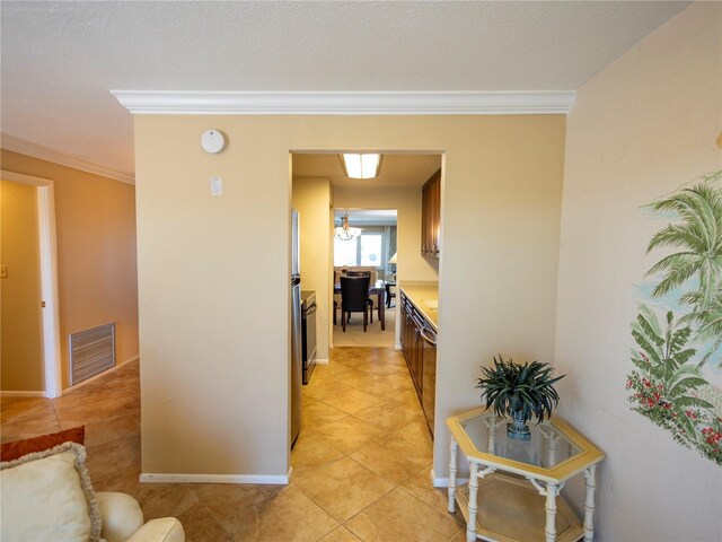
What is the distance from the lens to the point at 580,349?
1.62 m

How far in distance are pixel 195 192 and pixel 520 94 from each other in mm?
1907

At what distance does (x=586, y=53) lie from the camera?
1.35m

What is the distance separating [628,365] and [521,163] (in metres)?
1.14

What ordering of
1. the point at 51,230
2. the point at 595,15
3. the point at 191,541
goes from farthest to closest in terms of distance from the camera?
1. the point at 51,230
2. the point at 191,541
3. the point at 595,15

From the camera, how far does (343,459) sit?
2145mm

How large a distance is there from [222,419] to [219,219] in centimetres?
121

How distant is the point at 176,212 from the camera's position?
181cm

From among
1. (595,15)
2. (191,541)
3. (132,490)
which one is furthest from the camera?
(132,490)

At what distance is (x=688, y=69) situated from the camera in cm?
108

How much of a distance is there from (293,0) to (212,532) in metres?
2.40

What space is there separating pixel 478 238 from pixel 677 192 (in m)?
0.84

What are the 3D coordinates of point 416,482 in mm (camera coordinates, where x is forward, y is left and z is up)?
(1936, -350, -1327)

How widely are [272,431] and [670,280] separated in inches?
81.8

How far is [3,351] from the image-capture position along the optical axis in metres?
2.97

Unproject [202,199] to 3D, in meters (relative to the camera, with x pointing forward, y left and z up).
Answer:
(1.81, 0.93, 0.42)

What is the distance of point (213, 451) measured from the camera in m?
1.91

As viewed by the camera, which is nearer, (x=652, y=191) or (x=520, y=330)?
(x=652, y=191)

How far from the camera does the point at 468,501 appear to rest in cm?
154

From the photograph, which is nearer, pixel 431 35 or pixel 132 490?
pixel 431 35

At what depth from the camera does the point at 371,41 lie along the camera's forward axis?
1.27 metres

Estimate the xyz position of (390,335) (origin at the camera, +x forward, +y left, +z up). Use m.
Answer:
(5.22, -0.51, -1.10)
